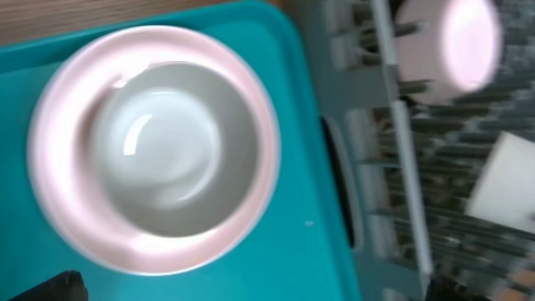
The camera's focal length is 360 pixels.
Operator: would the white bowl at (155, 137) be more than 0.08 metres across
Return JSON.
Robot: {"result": true}
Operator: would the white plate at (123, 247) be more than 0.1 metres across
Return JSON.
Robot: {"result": true}
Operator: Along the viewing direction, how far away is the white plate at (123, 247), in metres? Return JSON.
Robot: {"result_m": 0.266}
